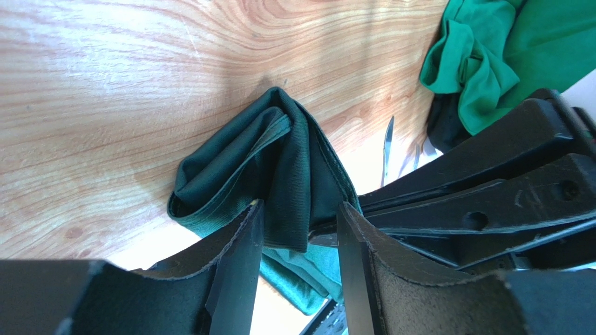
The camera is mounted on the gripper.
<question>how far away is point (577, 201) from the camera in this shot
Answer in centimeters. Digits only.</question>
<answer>10.7</answer>
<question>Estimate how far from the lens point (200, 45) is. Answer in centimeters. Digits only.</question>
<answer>12.5</answer>
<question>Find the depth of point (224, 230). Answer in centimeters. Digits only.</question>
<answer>10.2</answer>
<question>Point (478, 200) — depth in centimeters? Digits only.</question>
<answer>13.0</answer>
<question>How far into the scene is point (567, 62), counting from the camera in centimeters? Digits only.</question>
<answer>37.7</answer>
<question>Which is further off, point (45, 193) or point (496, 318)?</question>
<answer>point (45, 193)</answer>
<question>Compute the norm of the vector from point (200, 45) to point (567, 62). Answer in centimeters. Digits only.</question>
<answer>46.1</answer>
